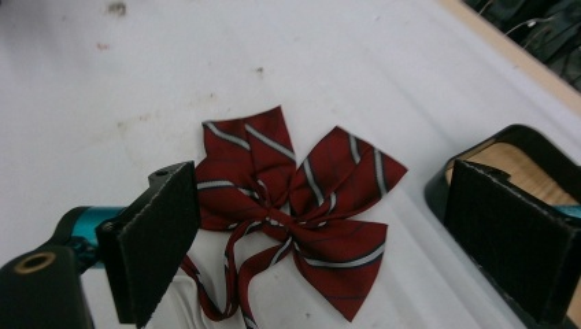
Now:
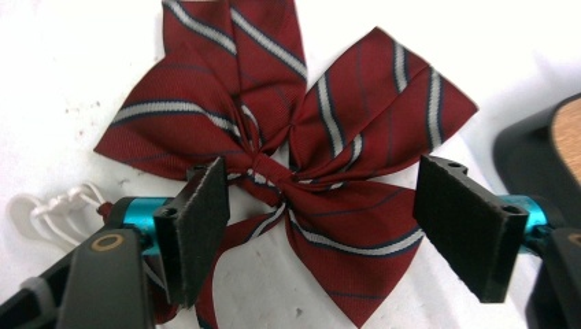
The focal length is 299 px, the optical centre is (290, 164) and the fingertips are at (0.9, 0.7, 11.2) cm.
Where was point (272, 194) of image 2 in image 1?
[282, 232]
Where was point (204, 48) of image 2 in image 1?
[230, 148]
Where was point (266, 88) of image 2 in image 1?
[271, 169]
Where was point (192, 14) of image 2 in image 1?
[221, 129]
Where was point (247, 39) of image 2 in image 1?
[256, 140]
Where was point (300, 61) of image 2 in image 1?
[291, 150]
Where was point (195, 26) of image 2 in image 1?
[223, 136]
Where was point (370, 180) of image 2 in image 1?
[345, 219]
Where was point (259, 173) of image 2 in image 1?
[273, 219]
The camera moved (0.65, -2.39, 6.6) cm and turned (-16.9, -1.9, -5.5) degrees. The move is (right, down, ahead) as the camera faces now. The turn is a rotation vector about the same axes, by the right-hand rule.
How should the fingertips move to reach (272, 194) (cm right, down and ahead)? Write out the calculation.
In image 1: (282, 232)
Lens distortion: small
With the camera's turn undone = (282, 232) rotated by (16.9, 1.9, 5.5) degrees = (290, 142)
Parallax in y = 142 − 194 = -52 px
Pixels from centre = 142 − 164 = -22 px
Depth = (focal length × move down − pixels from centre × move ahead) / parallax = (299 × (-2.39) − (-22) × 6.6) / (-52) = (-714.61 − (-145.2)) / (-52) = -569.41 / (-52) = 11.0 cm
Right of the camera = (x − centre x) × depth / focal length = (272 − 290) × 11.0 / 299 = -0.7 cm
Down from the camera = (y − centre y) × depth / focal length = (194 − 164) × 11.0 / 299 = 1.1 cm
From the fingertips = (right, down, depth) − fingertips = (-0.7, 1.1, 11.0) − (0.9, 0.7, 11.2) = (-1.6, 0.4, -0.2) cm
Would closing now pinch that exact spot? yes
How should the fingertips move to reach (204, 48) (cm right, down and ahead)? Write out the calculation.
In image 1: (230, 148)
Lens distortion: small
With the camera's turn undone = (230, 148) rotated by (16.9, 1.9, 5.5) degrees = (243, 50)
Parallax in x = 243 − 204 = 39 px
Pixels from centre = 243 − 290 = -47 px
Depth = (focal length × move right − pixels from centre × move ahead) / parallax = (299 × 0.65 − (-47) × 6.6) / 39 = (194.35 − (-310.2)) / 39 = 504.55 / 39 = 12.9 cm
Right of the camera = (x − centre x) × depth / focal length = (204 − 290) × 12.9 / 299 = -3.7 cm
Down from the camera = (y − centre y) × depth / focal length = (48 − 164) × 12.9 / 299 = -5.0 cm
From the fingertips = (right, down, depth) − fingertips = (-3.7, -5.0, 12.9) − (0.9, 0.7, 11.2) = (-4.6, -5.7, 1.7) cm
Would closing now pinch that exact spot? no
